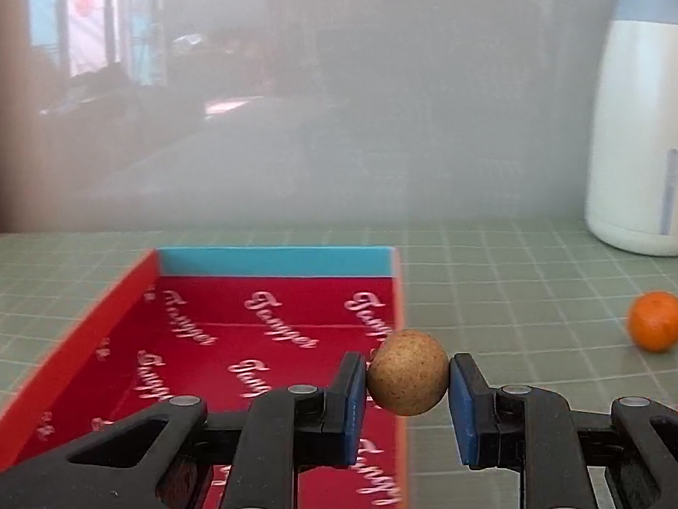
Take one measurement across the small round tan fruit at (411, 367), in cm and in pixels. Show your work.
Real size ≈ 2.2 cm
Edges: (390, 412), (428, 335)
Size in the image = √((428 - 390)² + (412 - 335)²) = 86 px
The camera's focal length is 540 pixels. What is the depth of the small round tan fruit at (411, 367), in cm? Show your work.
Distance = focal length × real size / size in the image = 540 × 2.2 / 86 = 13.8 cm
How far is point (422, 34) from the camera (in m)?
0.52
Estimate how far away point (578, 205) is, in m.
0.58
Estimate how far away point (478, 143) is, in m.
0.56
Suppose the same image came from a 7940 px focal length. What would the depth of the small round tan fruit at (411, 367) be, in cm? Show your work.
Distance = focal length × real size / size in the image = 7940 × 2.2 / 86 = 203.1 cm
